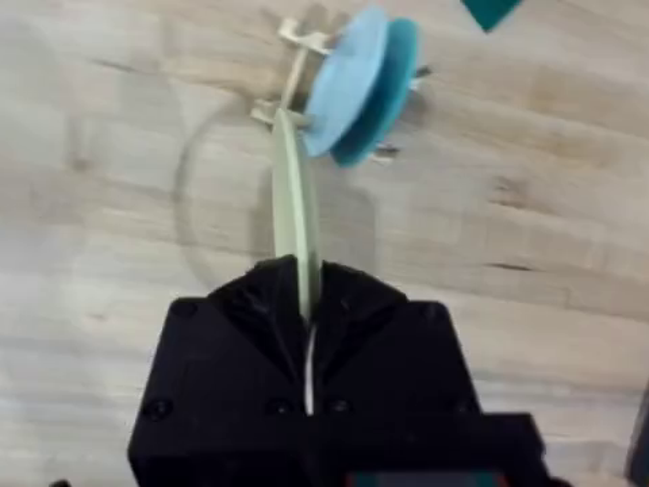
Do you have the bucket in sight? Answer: Nope.
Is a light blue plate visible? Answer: Yep.
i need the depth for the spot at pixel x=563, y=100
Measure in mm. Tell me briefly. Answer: Somewhere near 471 millimetres.
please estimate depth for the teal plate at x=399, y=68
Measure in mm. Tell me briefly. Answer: Approximately 333 millimetres.
